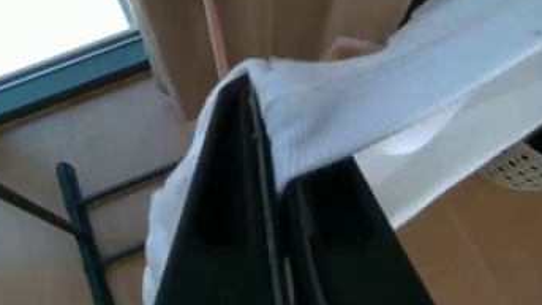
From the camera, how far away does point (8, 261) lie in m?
1.257

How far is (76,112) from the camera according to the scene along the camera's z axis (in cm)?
138.7

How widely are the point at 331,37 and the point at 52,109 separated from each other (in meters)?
0.786

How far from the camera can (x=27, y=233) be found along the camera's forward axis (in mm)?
1282

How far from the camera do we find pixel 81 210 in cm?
127.4

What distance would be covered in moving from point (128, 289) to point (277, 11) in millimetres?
741

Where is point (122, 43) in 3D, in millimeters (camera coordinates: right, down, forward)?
(-420, -308, 1405)

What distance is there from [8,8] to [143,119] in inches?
17.25

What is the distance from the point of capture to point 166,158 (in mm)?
1345

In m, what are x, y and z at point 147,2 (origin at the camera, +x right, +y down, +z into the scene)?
(-0.201, -0.245, 0.810)

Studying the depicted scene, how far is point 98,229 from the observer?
127.9 centimetres

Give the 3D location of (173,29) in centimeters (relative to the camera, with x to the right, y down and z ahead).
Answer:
(-18.2, -22.8, 92.8)

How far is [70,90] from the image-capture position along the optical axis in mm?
1374

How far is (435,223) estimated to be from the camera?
4.262 ft

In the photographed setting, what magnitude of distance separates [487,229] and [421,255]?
0.173m

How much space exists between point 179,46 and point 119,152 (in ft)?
1.520

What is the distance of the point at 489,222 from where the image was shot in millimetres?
1301

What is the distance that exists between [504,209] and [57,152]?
3.769 feet
